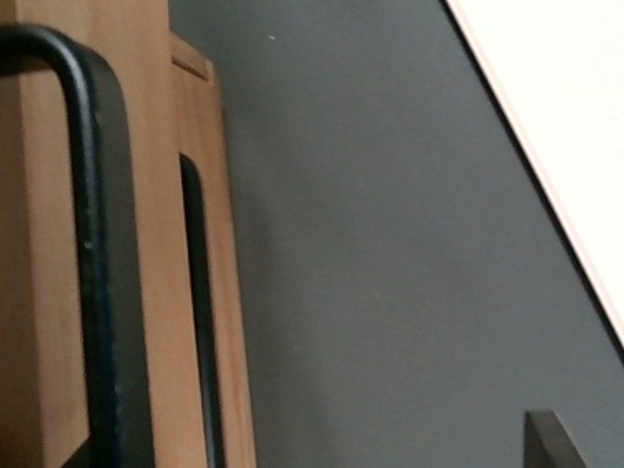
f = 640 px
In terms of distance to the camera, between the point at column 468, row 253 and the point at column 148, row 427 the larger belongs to the point at column 468, row 253.
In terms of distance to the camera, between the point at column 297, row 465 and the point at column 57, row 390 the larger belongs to the point at column 297, row 465.
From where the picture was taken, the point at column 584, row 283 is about 14.4 in away.
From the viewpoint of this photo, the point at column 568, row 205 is 14.4 in away.
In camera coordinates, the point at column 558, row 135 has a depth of 14.4 in.
